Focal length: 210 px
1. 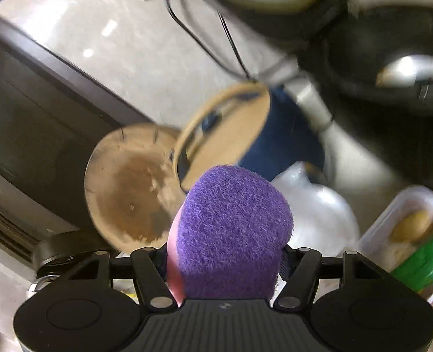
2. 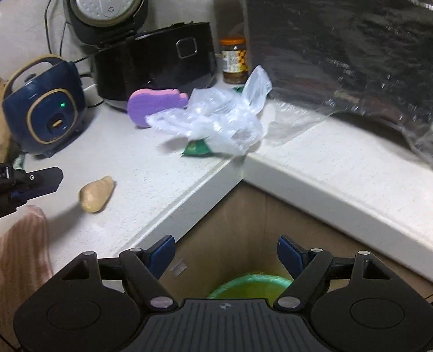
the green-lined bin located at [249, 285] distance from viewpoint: 495 millimeters
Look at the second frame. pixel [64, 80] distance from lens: 358 millimeters
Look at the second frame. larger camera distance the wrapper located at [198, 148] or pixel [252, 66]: pixel [252, 66]
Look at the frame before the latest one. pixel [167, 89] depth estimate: 412 millimeters
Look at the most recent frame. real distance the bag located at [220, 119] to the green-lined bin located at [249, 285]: 414 millimeters
